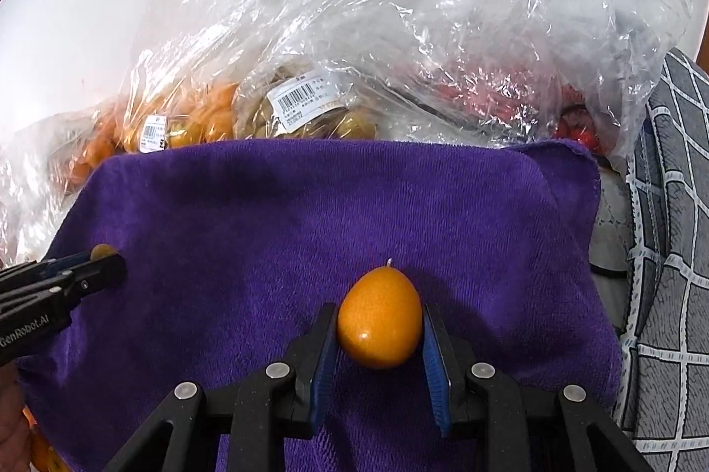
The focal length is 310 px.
Q: Planning a pinch grasp on the orange fruit @ (380, 312): how wide is it?
A: 3.3 centimeters
Q: Which one is more distant from the lens: the orange fruit @ (380, 312) or the purple towel?
A: Probably the purple towel.
